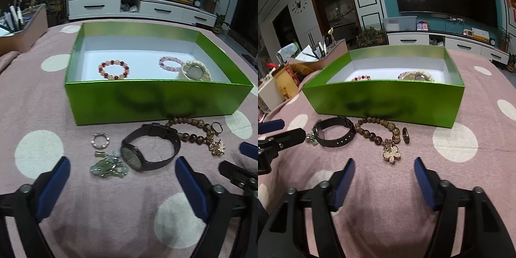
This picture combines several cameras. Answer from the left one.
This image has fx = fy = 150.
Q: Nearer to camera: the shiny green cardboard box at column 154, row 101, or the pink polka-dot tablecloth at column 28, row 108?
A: shiny green cardboard box
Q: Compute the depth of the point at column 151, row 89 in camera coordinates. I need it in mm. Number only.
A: 160
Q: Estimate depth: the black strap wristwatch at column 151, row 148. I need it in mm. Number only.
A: 191
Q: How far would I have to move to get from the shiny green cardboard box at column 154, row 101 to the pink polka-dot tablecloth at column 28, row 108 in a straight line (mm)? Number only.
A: 194
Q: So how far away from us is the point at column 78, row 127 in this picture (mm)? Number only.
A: 197
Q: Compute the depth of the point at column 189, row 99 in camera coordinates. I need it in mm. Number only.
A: 183
